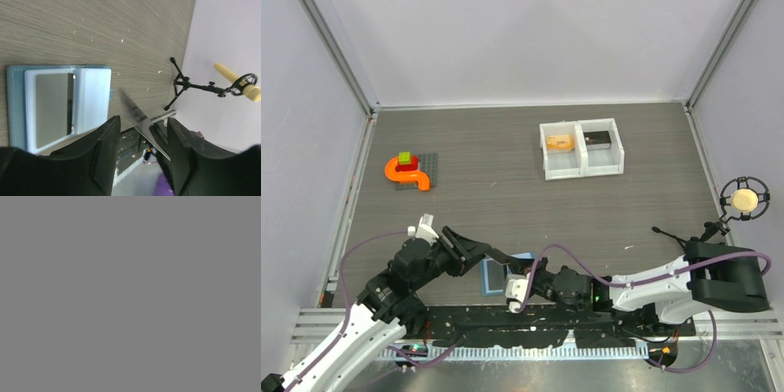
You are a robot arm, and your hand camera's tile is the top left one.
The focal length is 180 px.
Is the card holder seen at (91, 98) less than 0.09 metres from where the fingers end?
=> no
